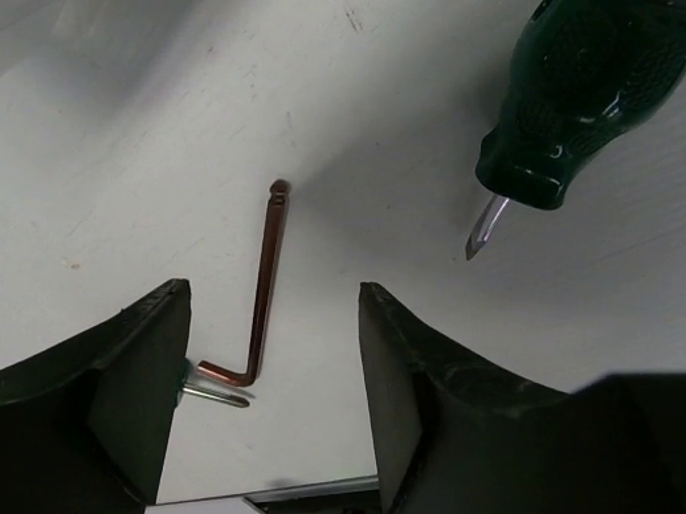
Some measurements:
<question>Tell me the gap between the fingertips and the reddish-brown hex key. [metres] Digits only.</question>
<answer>0.080</answer>
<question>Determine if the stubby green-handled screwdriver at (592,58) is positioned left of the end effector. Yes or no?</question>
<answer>no</answer>
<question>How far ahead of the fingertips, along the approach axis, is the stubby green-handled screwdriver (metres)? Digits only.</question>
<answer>0.015</answer>
